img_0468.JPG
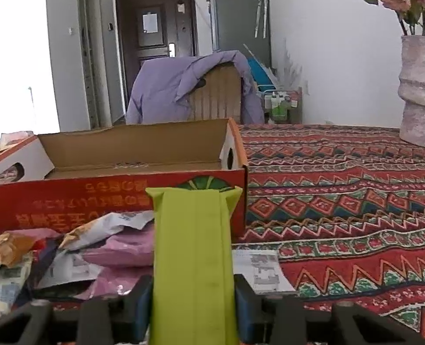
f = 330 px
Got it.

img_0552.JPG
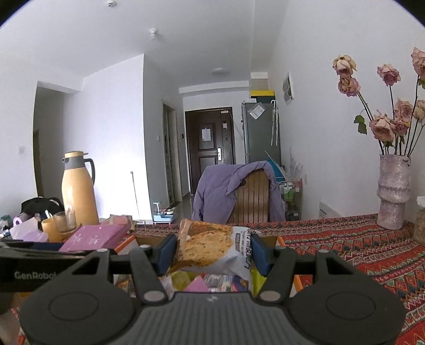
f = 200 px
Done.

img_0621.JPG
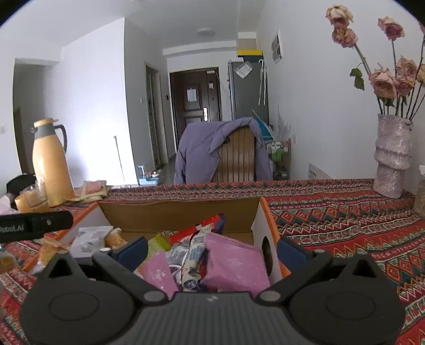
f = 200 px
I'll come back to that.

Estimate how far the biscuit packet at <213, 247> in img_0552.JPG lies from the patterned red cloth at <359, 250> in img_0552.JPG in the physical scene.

around 46.7 centimetres

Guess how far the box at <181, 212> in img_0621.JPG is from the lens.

around 35.4 centimetres

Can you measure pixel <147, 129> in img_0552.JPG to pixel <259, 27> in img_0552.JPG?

around 219.7 centimetres

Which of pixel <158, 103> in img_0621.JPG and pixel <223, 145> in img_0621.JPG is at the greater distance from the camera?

pixel <158, 103> in img_0621.JPG

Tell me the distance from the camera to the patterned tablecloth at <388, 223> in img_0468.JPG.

around 31.3 centimetres

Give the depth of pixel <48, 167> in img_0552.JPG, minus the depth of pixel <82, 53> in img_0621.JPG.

95.5 centimetres

